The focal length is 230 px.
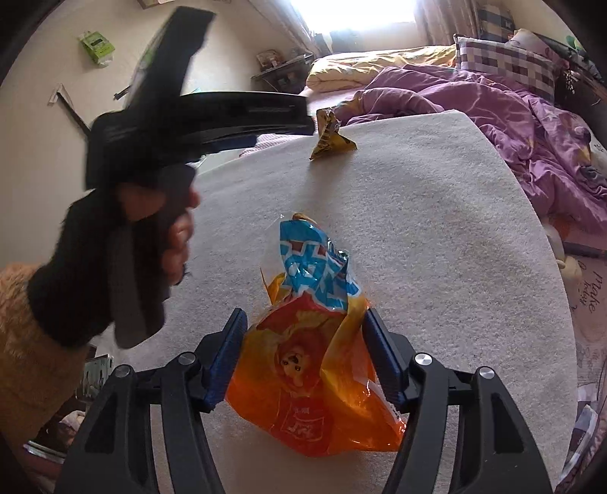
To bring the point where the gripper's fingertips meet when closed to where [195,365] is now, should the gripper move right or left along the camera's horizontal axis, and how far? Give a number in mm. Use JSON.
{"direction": "left", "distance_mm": 39}

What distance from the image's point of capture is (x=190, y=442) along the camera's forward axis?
38mm

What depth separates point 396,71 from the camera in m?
0.79

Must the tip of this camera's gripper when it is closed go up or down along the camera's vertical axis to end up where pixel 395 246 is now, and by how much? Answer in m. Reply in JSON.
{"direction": "up", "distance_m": 0.044}

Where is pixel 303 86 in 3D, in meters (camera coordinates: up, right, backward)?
(2.021, -0.008, -2.256)

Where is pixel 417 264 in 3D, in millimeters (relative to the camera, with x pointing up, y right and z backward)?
(-5, 73, -138)

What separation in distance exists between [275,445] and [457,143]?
0.982 feet

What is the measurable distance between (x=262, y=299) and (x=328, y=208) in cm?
9.4

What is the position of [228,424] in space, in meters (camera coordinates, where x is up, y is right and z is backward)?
(-0.112, -0.050, -0.121)

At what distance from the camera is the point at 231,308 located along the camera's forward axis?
176 mm

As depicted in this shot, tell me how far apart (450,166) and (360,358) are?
182 millimetres

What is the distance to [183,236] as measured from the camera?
12.4 centimetres

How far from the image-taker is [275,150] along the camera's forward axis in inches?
11.84

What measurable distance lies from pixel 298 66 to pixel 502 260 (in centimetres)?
294.5

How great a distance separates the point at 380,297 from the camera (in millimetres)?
137

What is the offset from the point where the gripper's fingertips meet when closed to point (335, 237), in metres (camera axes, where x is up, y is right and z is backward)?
(0.051, 0.023, -0.048)

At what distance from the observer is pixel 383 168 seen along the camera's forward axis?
20.1 centimetres

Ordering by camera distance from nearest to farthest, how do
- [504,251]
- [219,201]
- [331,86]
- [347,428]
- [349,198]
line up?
[347,428], [504,251], [349,198], [219,201], [331,86]

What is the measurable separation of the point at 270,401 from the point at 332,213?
14.9 cm

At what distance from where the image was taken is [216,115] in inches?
3.76

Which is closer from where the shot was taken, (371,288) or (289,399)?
(289,399)

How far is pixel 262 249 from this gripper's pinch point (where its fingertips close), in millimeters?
90

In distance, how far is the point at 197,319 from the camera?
7.27 inches

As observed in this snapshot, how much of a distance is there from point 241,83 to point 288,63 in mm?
558

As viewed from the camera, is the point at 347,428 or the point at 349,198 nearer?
the point at 347,428

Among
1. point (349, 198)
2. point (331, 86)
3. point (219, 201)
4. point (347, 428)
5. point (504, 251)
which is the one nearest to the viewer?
point (347, 428)
